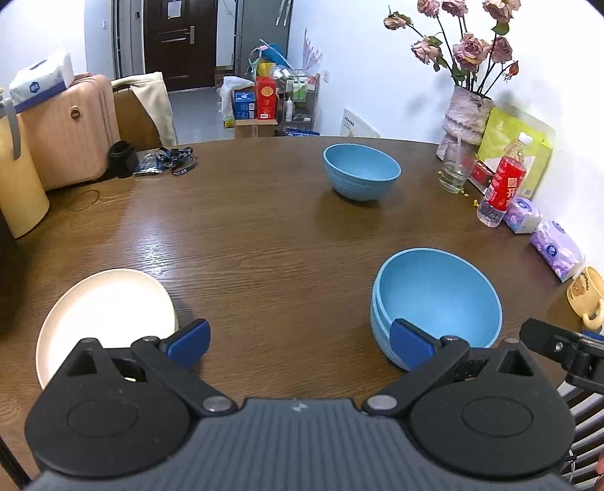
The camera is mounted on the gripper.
Between point <293, 273> and point <399, 38>, the one closer to the camera is point <293, 273>.
The distance between the lens and point <360, 228> is 47.3 centimeters.
Taking depth into account, point <360, 228> and point <195, 91> are 466.2 centimeters apart.
Point <195, 91> is farther from the camera than point <334, 379> by 357.8 centimeters.
From the viewpoint of this photo, point <389, 52> is 102.6 centimeters away.
Point <318, 384> appears at a camera distance of 28.0 centimeters.
